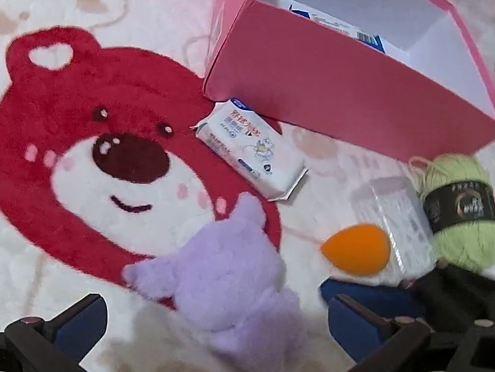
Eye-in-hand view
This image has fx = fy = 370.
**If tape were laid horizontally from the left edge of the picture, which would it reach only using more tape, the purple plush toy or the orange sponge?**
The orange sponge

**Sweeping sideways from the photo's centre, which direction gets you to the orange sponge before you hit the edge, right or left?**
Right

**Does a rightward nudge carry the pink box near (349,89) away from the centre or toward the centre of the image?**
Away from the centre

